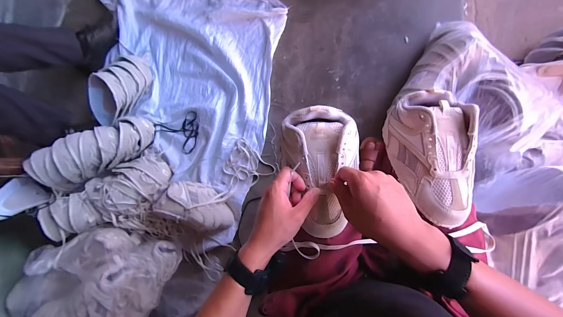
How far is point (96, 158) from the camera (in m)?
0.764
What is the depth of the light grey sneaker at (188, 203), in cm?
80.7
